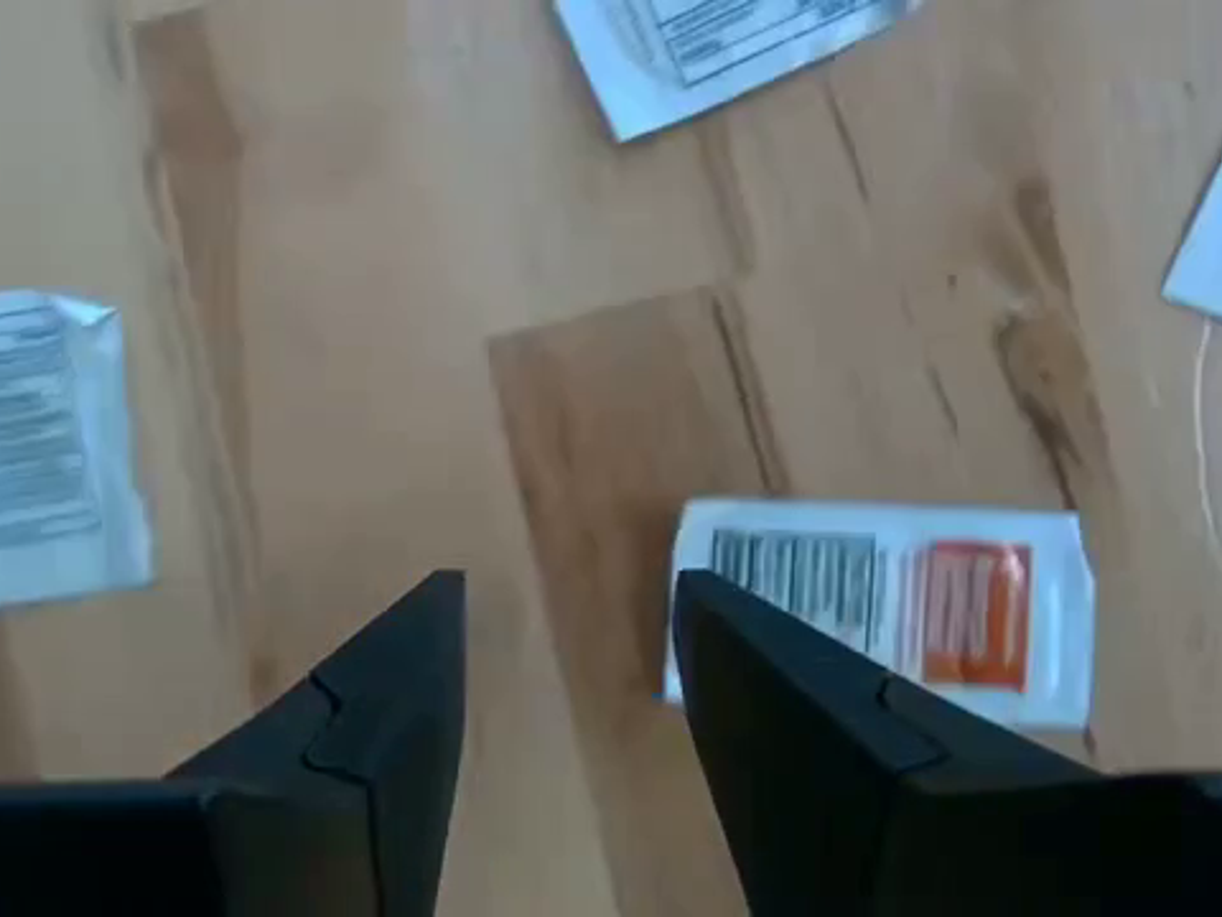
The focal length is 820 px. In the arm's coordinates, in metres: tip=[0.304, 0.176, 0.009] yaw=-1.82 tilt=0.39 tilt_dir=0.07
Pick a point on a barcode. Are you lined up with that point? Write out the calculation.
Barcode: at (808, 574)
Going straight down, the gripper lands at: (591, 576)
Error right in the image ≈ 0.033 m
Error up in the image ≈ 0.000 m
Image right, in the arm's axes = (cos(yaw), sin(yaw)) = (cos(-1.82), sin(-1.82)) = (-0.247, -0.969)
Image up, in the arm's axes = (-sin(yaw), cos(yaw)) = (0.969, -0.247)
Move = error right × image right + error up × image up = 0.033 × (-0.247, -0.969) + 0.000 × (0.969, -0.247) = (-0.008, -0.032) m
Goal = tip + move = (0.304, 0.176) + (-0.008, -0.032) = (0.296, 0.144) m
Length of the move = √((-0.008)² + (-0.032)²) = 0.033 m
Lined up (within 0.02 m)? 0.033 ≥ 0.02, so no
